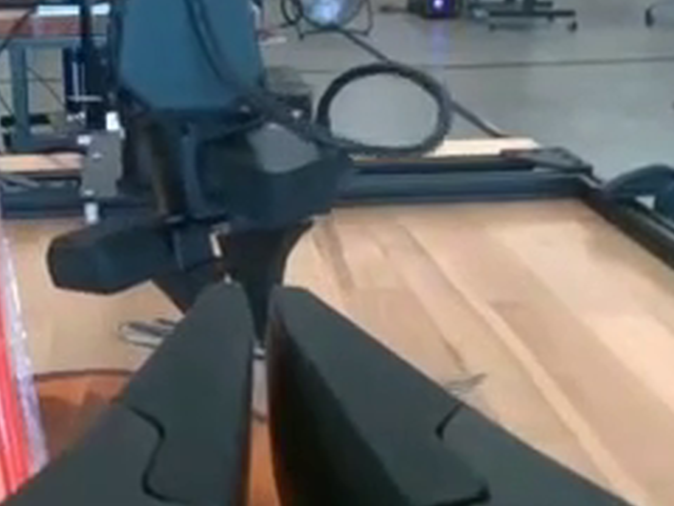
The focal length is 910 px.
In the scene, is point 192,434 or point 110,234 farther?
point 110,234

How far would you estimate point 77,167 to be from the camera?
34.04 inches

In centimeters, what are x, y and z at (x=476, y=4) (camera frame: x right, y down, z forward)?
(71.9, -132.5, 495.2)

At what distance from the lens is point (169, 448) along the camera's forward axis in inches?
2.61

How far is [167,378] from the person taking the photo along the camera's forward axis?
78 millimetres

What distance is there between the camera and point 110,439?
0.067 m

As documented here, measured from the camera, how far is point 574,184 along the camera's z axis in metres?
0.880

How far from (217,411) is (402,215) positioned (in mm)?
755

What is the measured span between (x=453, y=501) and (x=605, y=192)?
0.814 meters

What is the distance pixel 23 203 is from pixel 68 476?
0.766 m

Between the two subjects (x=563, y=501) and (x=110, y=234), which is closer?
(x=563, y=501)

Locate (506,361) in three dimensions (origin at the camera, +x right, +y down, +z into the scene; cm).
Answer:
(9.9, 6.4, 58.5)

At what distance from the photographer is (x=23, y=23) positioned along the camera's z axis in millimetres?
1998

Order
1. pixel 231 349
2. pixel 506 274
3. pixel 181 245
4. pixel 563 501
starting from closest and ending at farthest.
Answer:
pixel 563 501 < pixel 231 349 < pixel 181 245 < pixel 506 274

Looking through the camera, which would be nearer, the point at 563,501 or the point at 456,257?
the point at 563,501

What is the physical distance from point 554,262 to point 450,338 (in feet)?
0.536

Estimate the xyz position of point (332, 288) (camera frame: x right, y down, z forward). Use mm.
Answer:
(-6, 24, 667)

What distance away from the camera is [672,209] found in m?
0.826

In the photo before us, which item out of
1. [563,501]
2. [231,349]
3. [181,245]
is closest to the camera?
[563,501]

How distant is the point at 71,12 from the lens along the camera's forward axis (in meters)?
2.111

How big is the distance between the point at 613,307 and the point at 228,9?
0.377 meters

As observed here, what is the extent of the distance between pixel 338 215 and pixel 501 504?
75.5 cm

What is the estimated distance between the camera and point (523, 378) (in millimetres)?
564
